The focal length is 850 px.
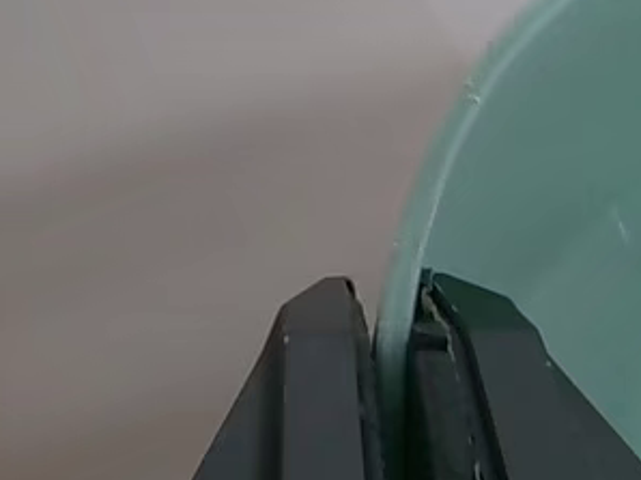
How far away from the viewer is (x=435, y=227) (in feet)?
0.287

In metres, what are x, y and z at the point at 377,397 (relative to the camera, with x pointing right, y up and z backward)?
(0.005, -0.015, -0.080)

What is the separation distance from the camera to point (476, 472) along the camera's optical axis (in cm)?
6.6

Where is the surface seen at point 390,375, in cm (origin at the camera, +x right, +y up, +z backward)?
(0.7, -1.3, -8.1)

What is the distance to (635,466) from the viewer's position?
0.067 m

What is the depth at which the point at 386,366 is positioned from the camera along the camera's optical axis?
0.266 feet

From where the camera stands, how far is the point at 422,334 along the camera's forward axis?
0.078 meters

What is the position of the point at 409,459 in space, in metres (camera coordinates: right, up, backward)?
(0.008, -0.019, -0.074)

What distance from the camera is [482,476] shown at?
6.5cm

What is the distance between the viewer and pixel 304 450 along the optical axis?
65mm

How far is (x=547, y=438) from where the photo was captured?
67 millimetres

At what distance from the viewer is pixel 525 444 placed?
6.6 centimetres

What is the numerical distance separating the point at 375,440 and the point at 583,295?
0.070 meters
